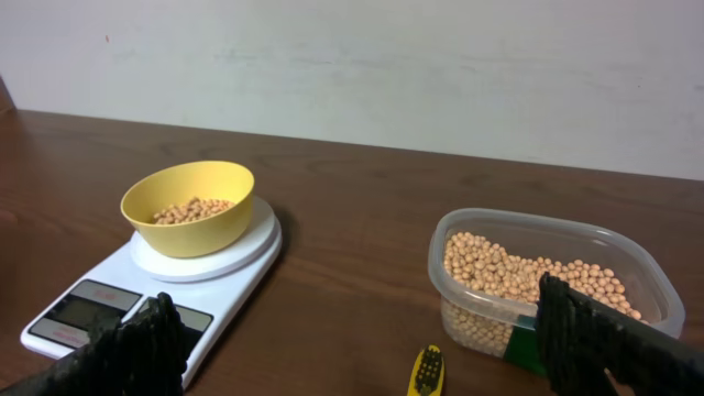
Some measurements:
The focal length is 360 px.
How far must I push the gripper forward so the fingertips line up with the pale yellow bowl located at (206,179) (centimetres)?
28.5 cm
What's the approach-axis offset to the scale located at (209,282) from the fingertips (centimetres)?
18.4 cm
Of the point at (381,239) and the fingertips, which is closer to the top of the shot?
the point at (381,239)
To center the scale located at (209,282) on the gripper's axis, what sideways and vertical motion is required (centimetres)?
left by 12.5 cm, down by 13.1 cm
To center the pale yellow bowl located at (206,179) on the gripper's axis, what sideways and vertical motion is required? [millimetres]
left by 156 mm, down by 73 mm
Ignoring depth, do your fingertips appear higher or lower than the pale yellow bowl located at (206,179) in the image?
lower
